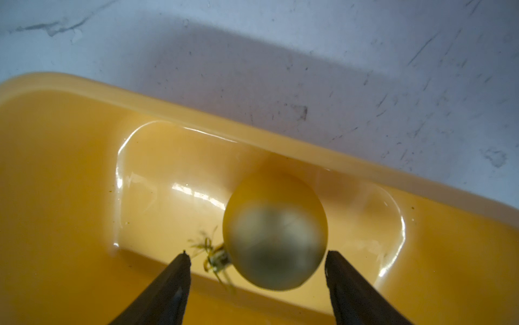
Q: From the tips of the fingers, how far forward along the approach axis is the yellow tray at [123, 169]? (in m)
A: 0.055 m forward.
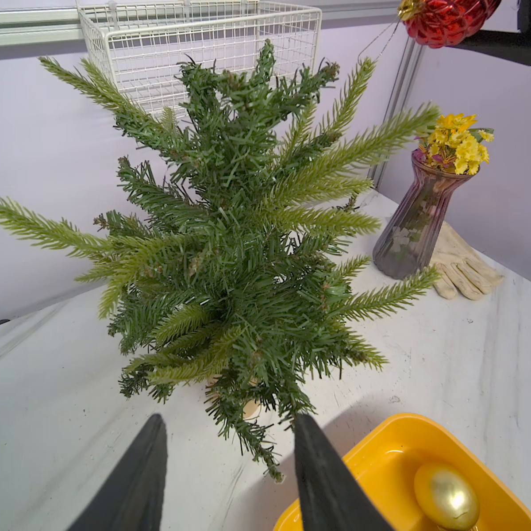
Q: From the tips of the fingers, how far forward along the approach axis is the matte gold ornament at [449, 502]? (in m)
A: 0.104 m forward.
